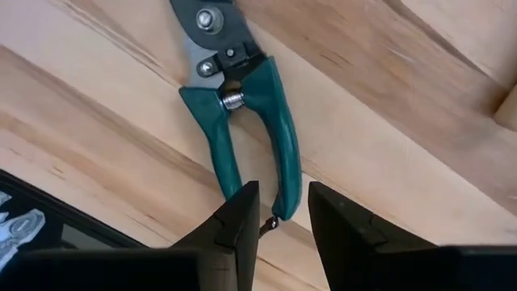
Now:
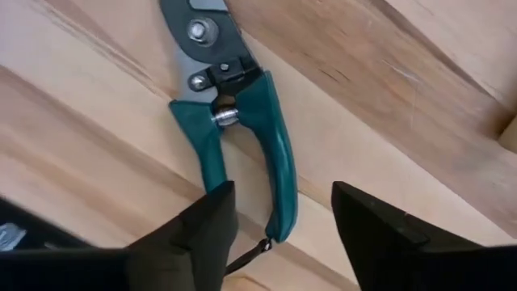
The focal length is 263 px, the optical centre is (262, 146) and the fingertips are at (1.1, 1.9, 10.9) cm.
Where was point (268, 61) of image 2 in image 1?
[271, 47]
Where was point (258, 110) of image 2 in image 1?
[262, 94]
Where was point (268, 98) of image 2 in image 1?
[272, 83]
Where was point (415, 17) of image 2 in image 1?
[411, 1]
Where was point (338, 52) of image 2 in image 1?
[338, 36]
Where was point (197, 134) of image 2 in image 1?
[206, 119]
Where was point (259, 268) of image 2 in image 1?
[267, 245]
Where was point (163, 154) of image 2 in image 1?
[175, 139]
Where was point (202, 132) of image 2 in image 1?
[211, 117]
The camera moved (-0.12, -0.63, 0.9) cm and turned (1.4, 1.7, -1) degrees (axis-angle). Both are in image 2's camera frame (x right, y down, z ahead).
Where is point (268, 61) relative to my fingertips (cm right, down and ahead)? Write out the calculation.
Match in image 1: (271, 47)
Lens distortion: small
Without the rotation = (271, 47) rotated by (-1.4, -1.7, 1) degrees = (265, 54)
Shift in y = 54 − 61 = -7 px, too small to triangulate
Estimated depth ≈ 12.7 cm
Right of the camera = (x − centre x) × depth ÷ focal length = (268 − 262) × 12.7 ÷ 263 = 0.3 cm
Down from the camera = (y − centre y) × depth ÷ focal length = (61 − 146) × 12.7 ÷ 263 = -4.1 cm
Offset = (right, down, depth) − fingertips = (0.3, -4.1, 12.7) − (1.1, 1.9, 10.9) = (-0.8, -6.0, 1.8) cm
Would the fingertips close on that exact spot? no
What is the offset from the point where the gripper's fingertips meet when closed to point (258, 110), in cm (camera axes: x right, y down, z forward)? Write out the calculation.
Match in image 1: (262, 94)
Lens distortion: small
Without the rotation = (262, 94) rotated by (-1.4, -1.7, 1) degrees = (255, 101)
Shift in y = 101 − 110 = -9 px, too small to triangulate
Estimated depth ≈ 12.2 cm
Right of the camera = (x − centre x) × depth ÷ focal length = (258 − 262) × 12.2 ÷ 263 = -0.2 cm
Down from the camera = (y − centre y) × depth ÷ focal length = (110 − 146) × 12.2 ÷ 263 = -1.7 cm
Offset = (right, down, depth) − fingertips = (-0.2, -1.7, 12.2) − (1.1, 1.9, 10.9) = (-1.3, -3.6, 1.3) cm
Would the fingertips close on that exact spot? no
